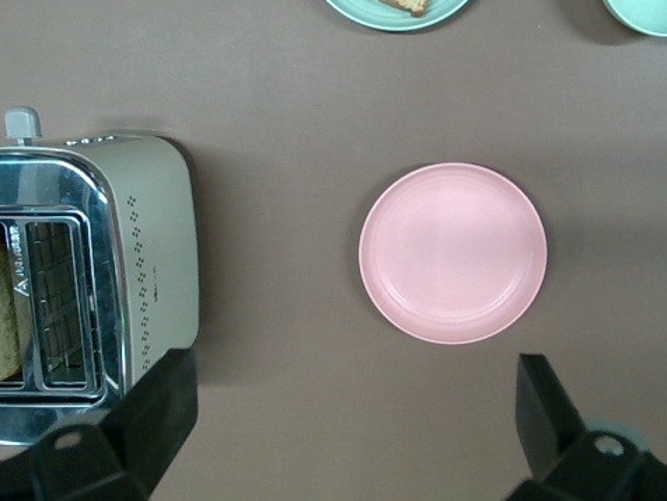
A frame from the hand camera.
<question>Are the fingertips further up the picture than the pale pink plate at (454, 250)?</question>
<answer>no</answer>
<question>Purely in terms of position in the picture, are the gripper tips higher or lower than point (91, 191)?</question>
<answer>lower</answer>
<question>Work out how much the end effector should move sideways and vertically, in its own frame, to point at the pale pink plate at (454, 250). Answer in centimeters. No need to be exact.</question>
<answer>8 centimeters right; 5 centimeters down</answer>
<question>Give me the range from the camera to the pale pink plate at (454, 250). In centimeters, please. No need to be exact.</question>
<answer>~59 centimeters</answer>
